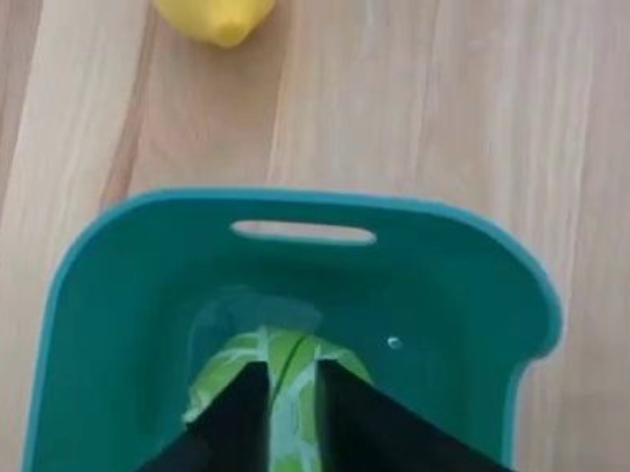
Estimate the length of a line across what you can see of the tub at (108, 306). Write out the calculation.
Actual span ~ 10.3 cm
Opposite edges: (42, 345), (560, 314)
Apparent span = sqrt((560 - 42)**2 + (345 - 314)**2) = 519 px
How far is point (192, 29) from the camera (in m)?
0.157
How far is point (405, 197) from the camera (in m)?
0.160
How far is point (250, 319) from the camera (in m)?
0.161
